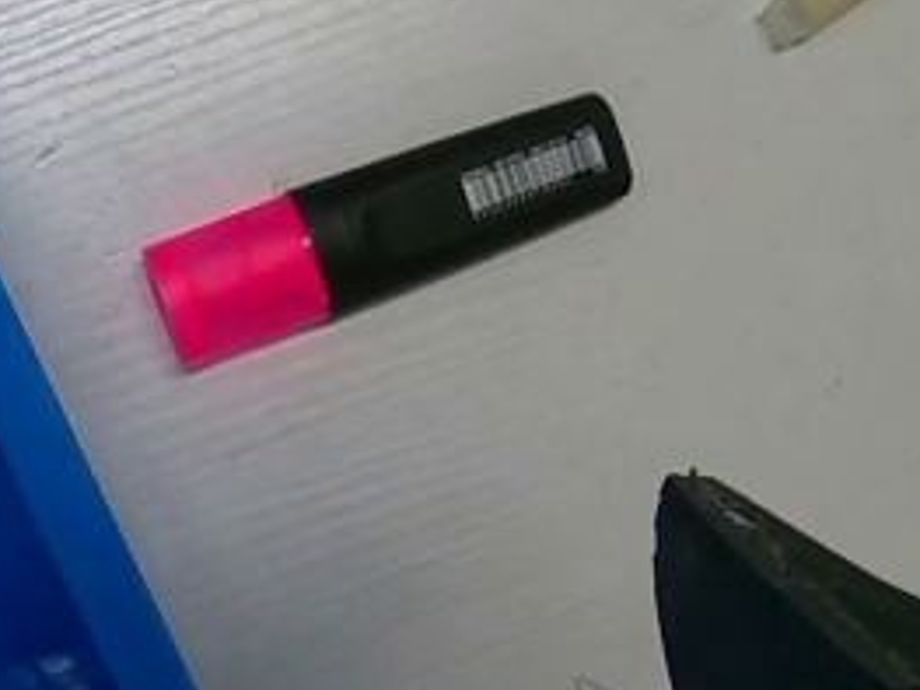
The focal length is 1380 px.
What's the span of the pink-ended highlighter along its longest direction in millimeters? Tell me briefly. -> That's around 104 mm.
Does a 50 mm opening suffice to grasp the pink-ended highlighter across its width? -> yes
